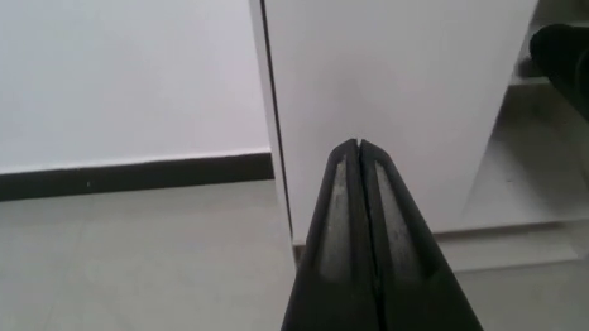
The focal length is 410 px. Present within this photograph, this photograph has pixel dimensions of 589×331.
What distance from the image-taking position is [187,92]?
0.776 m

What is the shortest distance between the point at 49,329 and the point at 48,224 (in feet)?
0.751

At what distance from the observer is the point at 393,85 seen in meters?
0.445

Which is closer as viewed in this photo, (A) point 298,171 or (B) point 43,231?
(A) point 298,171

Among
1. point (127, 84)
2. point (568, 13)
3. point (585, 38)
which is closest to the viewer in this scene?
point (585, 38)

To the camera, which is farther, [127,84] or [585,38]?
[127,84]

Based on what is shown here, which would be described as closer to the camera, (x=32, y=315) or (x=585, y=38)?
(x=585, y=38)

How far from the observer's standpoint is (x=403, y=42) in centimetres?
41.2

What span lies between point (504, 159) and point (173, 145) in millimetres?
640

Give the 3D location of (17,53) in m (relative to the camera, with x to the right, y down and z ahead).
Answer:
(-0.462, -0.186, 0.716)

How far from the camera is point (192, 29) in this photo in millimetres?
698

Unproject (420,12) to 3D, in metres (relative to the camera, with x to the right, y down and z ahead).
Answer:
(0.120, -0.148, 0.390)

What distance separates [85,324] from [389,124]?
63.0cm

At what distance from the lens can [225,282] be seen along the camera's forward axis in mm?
766

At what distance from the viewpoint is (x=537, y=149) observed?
2.419 ft

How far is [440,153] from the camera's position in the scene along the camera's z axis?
0.521 m

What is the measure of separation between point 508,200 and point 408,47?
1.323 ft

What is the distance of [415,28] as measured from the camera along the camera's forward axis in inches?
15.82

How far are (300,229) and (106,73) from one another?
0.445 m

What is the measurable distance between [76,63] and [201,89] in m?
0.209

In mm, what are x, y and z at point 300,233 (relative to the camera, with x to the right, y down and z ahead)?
(8, 100, 606)

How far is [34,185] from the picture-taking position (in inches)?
34.88

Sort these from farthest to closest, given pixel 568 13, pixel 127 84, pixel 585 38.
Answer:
pixel 127 84 > pixel 568 13 > pixel 585 38
